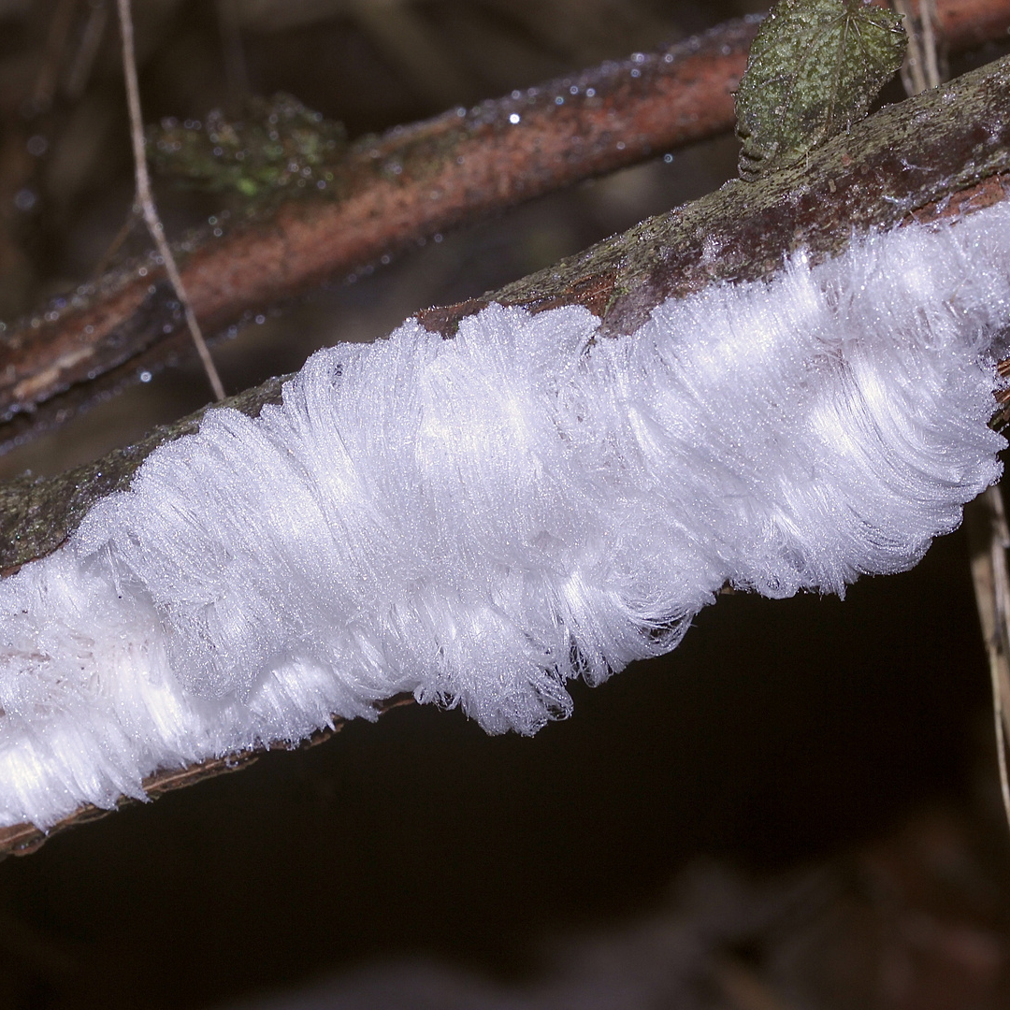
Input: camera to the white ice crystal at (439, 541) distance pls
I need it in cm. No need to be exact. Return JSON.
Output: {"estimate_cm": 8}
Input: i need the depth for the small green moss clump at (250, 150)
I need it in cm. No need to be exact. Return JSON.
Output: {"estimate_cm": 12}
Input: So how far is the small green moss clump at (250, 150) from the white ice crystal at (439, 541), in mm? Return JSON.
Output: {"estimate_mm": 51}
